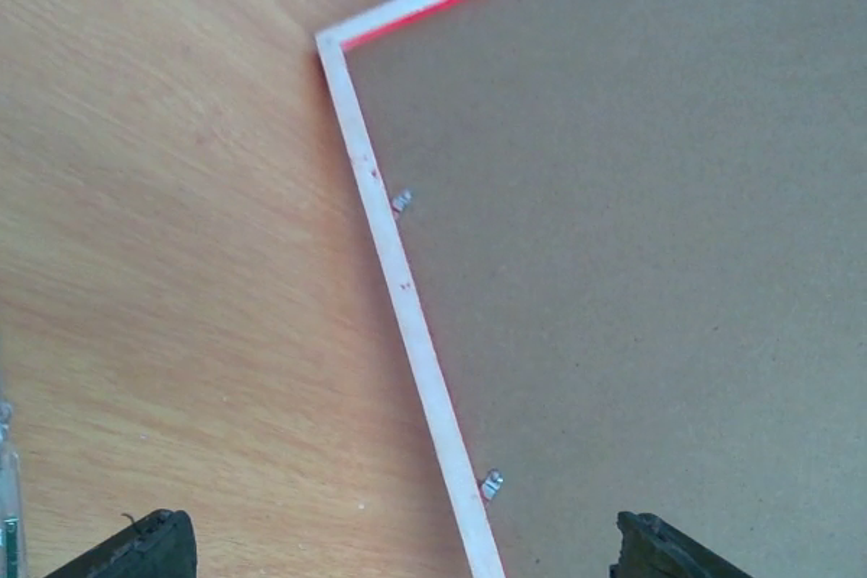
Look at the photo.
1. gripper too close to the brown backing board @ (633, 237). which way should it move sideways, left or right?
Left
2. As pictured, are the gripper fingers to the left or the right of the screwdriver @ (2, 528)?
Right
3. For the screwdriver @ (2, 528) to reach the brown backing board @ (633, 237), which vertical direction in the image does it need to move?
Up
